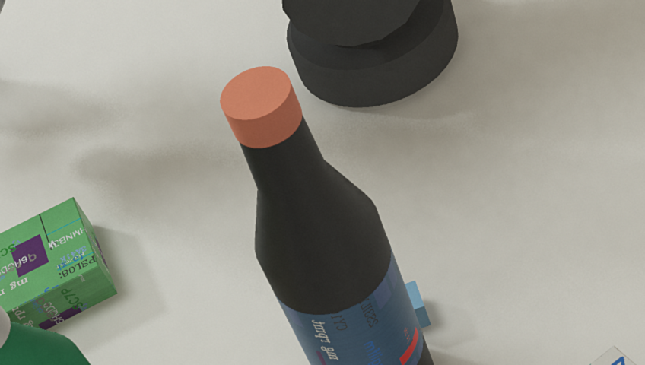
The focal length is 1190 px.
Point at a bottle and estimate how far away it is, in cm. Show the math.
Location: (319, 236)
Edges: (255, 249), (373, 204)
Size in the image = √((373 - 255)² + (249 - 204)²) = 126 px
True size ≈ 5.8 cm
Distance = focal length × true size / size in the image = 1190 × 5.8 / 126 = 54.8 cm
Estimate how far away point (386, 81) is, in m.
0.768
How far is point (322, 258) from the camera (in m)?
0.521
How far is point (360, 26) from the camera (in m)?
0.745
